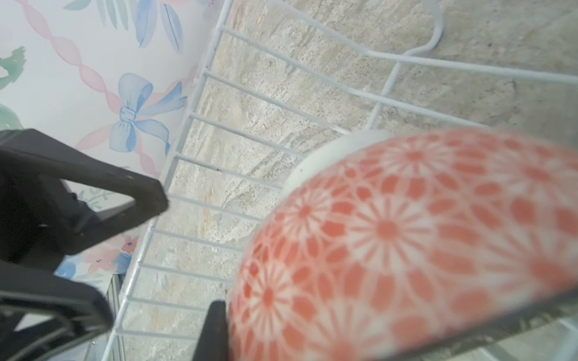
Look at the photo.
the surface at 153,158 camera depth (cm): 57.8
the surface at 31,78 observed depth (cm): 40.8
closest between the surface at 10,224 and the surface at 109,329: surface at 109,329
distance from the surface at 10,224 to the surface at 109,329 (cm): 9.2
